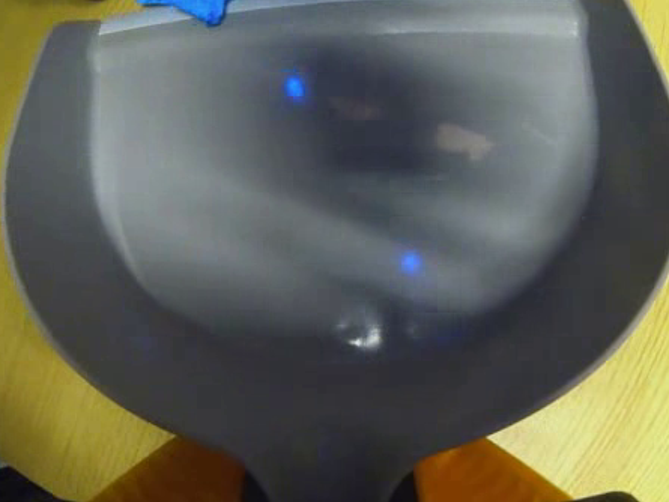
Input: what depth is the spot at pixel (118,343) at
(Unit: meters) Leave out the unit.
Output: 0.132
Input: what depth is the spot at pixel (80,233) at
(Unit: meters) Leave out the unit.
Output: 0.147
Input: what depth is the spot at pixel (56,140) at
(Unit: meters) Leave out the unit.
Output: 0.146
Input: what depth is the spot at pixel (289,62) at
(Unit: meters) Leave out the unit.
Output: 0.152
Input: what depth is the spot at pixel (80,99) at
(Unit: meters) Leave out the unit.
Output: 0.153
